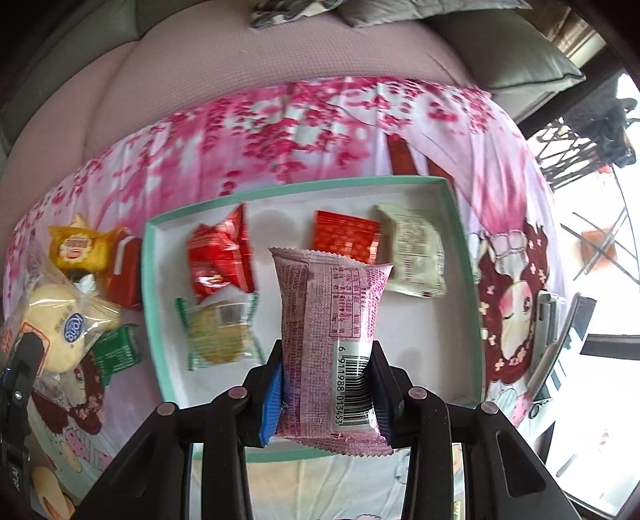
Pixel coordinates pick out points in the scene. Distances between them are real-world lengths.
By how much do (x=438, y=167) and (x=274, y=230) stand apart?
200 millimetres

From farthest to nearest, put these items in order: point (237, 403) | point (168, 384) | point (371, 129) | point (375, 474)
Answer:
point (371, 129) → point (375, 474) → point (168, 384) → point (237, 403)

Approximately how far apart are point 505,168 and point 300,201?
0.293 metres

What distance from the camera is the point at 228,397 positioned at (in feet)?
0.251

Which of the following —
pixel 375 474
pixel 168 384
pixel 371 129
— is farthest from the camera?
pixel 371 129

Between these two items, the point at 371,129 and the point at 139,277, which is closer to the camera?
the point at 139,277

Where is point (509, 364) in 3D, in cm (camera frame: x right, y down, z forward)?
(22.8, 10.2, 22.8)

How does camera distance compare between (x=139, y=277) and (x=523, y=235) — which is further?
(x=523, y=235)

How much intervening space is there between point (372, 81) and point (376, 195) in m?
0.188

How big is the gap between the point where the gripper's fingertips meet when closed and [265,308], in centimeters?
10.1

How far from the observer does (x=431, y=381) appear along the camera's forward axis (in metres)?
0.220

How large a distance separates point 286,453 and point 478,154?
41.2cm

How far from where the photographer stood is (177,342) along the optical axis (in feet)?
0.670

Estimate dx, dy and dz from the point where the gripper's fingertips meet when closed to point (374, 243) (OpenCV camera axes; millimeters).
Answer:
(44, -71, 89)

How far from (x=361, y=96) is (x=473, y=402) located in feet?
1.242

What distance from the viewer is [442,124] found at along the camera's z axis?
0.817 ft

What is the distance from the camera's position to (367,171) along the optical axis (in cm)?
23.4

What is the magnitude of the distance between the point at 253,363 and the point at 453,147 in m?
0.337

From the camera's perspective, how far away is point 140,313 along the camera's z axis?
0.671 ft

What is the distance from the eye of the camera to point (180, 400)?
193mm

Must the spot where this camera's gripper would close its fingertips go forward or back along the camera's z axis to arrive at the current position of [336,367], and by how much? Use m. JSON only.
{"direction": "back", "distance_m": 0.036}

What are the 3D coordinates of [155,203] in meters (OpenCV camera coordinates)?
(-0.185, -0.086, 0.214)

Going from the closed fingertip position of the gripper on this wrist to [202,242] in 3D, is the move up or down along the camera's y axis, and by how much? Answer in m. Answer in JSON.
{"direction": "up", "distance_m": 0.065}

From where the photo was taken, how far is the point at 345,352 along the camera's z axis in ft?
0.311

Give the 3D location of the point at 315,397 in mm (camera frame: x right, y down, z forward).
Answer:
(-4, 47, 93)

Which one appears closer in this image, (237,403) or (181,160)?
(237,403)

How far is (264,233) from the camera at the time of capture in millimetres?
219
